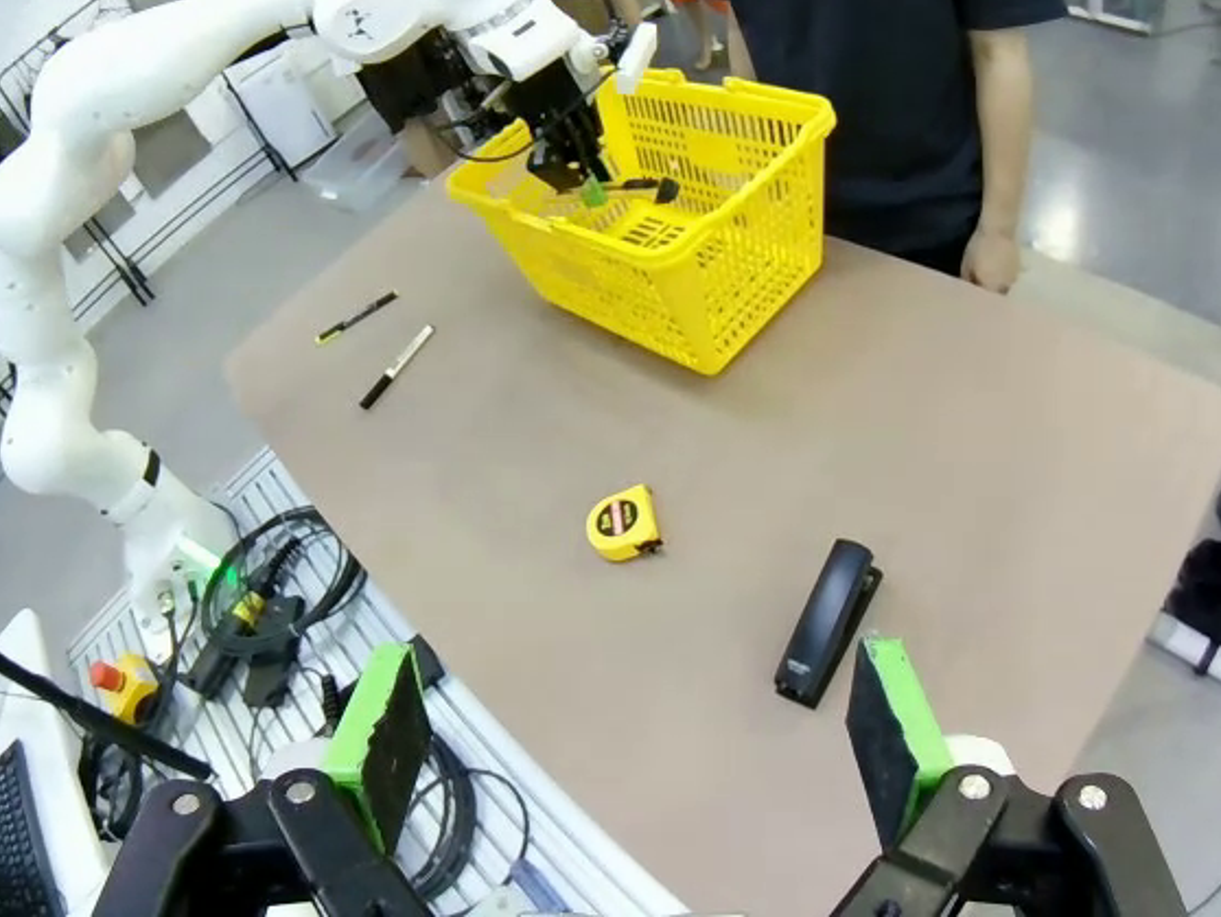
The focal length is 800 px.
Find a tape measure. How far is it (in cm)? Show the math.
Location: (622, 532)
Opposite edges: (587, 536), (656, 515)
Size in the image = sqrt((656 - 587)^2 + (536 - 515)^2) = 72 px
True size: about 6.2 cm
Depth = focal length * true size / size in the image = 800 * 6.2 / 72 = 68.9 cm
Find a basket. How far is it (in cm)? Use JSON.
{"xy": [685, 276], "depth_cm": 63.8}
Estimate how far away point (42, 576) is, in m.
2.44
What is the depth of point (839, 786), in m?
0.48
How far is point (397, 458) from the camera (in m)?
0.84
